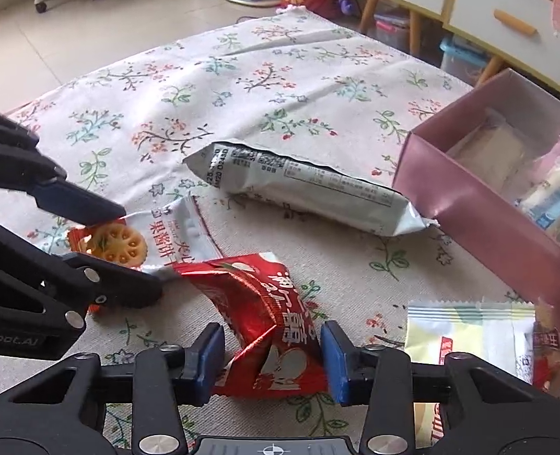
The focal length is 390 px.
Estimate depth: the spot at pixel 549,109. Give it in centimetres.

27.9 cm

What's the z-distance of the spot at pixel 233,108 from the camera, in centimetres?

28.6 cm

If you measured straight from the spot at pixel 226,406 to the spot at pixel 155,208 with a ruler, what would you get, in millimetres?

119 mm

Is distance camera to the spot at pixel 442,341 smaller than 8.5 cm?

No

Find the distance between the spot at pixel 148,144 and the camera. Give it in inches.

9.8 in

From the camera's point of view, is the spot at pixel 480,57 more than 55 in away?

No

